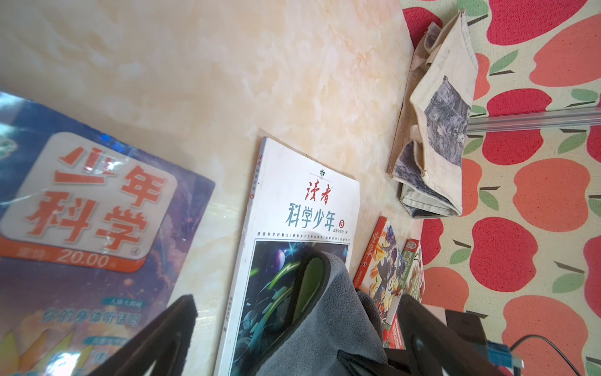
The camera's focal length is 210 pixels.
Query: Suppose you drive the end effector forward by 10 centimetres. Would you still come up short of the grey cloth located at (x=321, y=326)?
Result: no
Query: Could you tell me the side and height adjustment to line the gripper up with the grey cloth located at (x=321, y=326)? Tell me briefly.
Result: Just 2.7 centimetres to the right and 13.8 centimetres down.
